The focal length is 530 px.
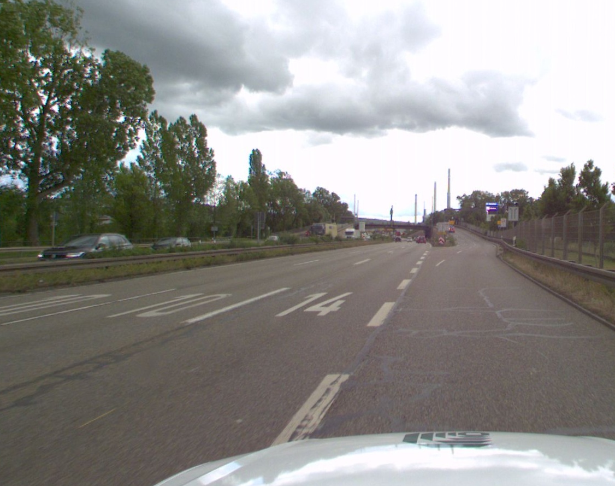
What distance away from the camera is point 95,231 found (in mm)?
76384

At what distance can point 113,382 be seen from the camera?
613 centimetres

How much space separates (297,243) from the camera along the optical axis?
4648cm

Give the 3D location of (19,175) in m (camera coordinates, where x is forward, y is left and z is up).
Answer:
(56.29, 24.87, 6.17)

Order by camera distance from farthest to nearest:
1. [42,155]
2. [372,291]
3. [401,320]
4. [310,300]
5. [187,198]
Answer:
[187,198] → [42,155] → [372,291] → [310,300] → [401,320]

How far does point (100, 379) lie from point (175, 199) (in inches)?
2999

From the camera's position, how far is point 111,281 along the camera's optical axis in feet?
67.1

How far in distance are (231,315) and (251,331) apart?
2.01 m

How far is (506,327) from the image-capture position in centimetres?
772

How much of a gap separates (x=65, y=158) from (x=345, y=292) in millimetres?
47739

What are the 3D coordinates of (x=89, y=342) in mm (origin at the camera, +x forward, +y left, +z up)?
(8443, 2867, -1368)

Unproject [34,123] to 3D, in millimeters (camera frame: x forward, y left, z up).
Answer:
(54471, 22983, 10545)

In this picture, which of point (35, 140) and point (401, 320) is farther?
point (35, 140)

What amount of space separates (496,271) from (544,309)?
10978 mm

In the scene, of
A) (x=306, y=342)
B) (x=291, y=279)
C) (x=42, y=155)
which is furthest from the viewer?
(x=42, y=155)

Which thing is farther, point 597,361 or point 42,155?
point 42,155

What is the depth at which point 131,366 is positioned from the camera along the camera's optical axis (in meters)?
6.90

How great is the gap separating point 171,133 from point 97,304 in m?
76.2

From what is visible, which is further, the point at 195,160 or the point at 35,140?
the point at 195,160

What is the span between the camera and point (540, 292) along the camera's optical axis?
40.7 feet

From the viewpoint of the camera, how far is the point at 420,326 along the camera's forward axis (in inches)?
330

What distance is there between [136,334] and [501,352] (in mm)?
5594

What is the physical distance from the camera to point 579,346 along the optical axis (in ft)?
20.5
